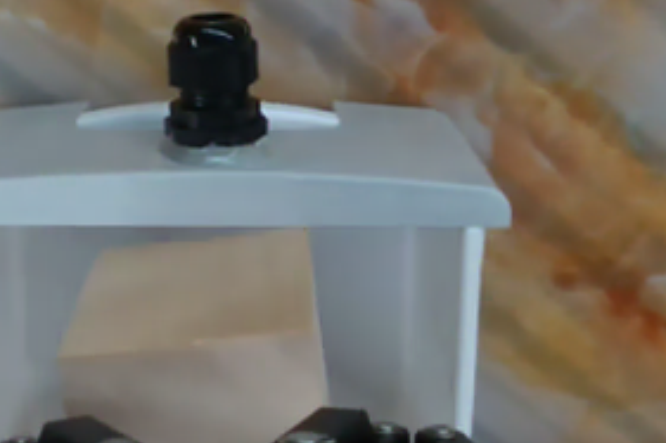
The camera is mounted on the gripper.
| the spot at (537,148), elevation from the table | 0.0cm |
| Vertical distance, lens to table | 36.4cm |
